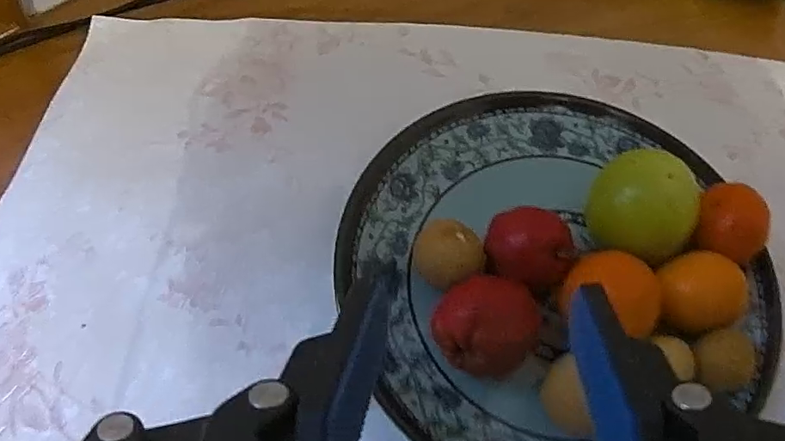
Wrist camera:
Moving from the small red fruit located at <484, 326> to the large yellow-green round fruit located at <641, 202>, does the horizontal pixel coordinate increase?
yes
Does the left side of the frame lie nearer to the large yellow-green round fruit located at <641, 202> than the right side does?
no
